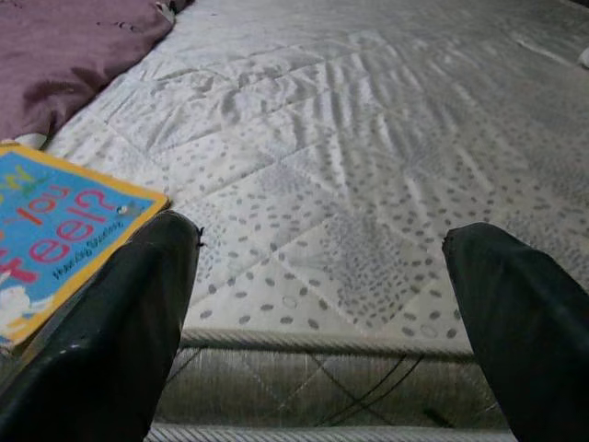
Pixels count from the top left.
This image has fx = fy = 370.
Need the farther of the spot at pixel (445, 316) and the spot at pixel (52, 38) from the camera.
the spot at pixel (52, 38)

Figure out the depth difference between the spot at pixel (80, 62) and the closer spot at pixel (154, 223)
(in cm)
Estimated 45.3 cm.

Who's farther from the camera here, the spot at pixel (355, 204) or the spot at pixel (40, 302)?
The spot at pixel (355, 204), by depth.

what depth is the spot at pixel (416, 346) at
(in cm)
25.2 cm, roughly.

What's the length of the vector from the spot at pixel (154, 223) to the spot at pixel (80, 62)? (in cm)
They're about 58.1 cm apart.

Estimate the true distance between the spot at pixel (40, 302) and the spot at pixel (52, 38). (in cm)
About 58.5 cm, straight-line.

